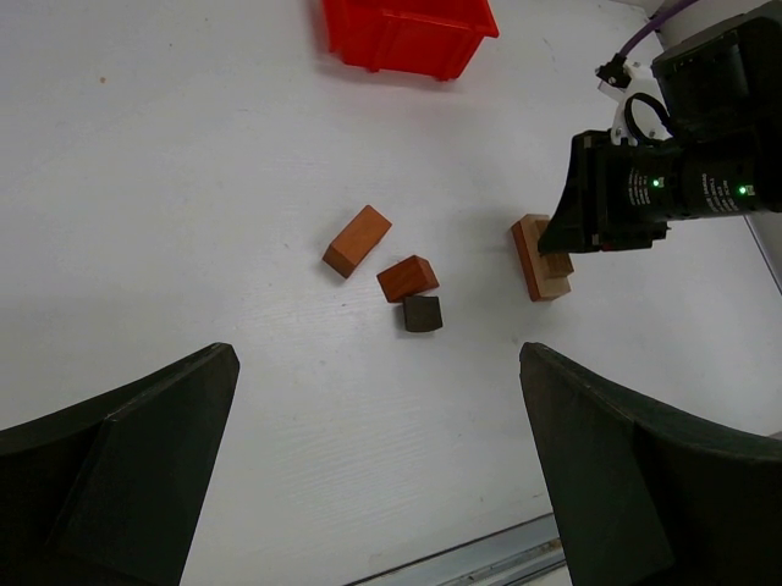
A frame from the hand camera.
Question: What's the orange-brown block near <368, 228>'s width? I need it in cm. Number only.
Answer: 2.9

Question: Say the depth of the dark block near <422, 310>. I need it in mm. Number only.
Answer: 431

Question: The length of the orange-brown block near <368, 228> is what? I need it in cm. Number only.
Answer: 6.5

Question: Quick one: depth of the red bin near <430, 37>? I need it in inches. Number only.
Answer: 19.8

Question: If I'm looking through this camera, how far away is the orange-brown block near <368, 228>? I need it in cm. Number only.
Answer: 42.5

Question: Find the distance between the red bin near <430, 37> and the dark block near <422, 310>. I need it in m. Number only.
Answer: 0.297

